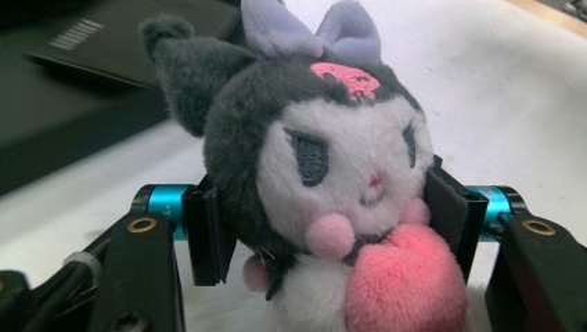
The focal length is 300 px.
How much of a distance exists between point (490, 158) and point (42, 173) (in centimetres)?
26.8

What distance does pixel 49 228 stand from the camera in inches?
5.43

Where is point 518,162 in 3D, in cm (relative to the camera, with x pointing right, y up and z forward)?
(15.7, 0.3, 20.9)

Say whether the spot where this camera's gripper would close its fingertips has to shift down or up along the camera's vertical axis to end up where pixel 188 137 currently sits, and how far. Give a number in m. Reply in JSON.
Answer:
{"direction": "up", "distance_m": 0.025}

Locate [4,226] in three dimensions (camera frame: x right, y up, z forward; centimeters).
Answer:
(-13.2, -2.7, 13.6)

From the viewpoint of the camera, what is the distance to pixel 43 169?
147 millimetres

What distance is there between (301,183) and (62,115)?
0.177 meters

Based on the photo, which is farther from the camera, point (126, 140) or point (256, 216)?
point (126, 140)

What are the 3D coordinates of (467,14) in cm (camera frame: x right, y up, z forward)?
(19.7, 17.3, 33.9)

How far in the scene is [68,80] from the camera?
191 millimetres

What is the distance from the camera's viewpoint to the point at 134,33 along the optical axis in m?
0.205

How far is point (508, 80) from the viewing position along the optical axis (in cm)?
26.9

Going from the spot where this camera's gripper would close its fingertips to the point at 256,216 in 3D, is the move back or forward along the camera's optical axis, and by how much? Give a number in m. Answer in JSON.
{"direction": "back", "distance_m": 0.040}

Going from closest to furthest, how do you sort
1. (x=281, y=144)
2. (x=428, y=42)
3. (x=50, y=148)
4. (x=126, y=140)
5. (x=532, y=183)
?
(x=281, y=144) < (x=50, y=148) < (x=126, y=140) < (x=532, y=183) < (x=428, y=42)

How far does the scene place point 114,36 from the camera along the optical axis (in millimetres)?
201

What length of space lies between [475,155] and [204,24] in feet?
0.709

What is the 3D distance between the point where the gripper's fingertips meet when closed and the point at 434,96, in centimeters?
17.4

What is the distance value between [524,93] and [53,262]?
34.9 centimetres

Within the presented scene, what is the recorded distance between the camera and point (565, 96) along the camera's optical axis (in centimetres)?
26.8

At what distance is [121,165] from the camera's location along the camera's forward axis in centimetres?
16.3

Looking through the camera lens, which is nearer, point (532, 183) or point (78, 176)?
point (78, 176)

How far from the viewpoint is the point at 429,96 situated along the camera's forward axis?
238 millimetres

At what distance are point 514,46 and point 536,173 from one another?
0.584 feet

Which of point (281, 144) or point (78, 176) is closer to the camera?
point (281, 144)

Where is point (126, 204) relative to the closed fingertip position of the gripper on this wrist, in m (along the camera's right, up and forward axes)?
(-0.093, -0.012, 0.037)

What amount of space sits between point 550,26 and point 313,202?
445 millimetres

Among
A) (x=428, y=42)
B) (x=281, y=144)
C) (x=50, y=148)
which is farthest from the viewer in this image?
(x=428, y=42)
